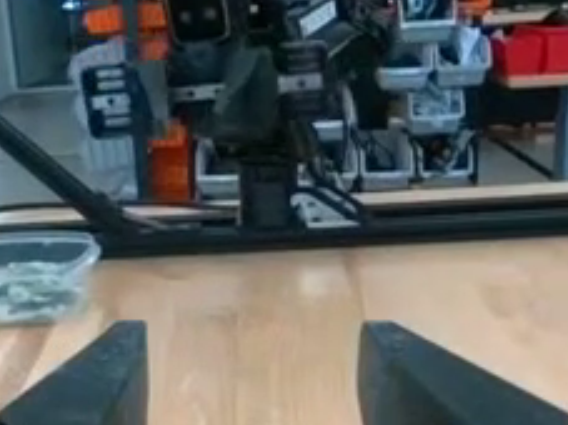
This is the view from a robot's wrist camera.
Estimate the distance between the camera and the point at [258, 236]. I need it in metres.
around 0.762 metres

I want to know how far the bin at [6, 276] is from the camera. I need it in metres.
around 0.622 metres

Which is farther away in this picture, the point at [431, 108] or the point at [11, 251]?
the point at [431, 108]

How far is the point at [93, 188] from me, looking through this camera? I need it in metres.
around 0.826 metres

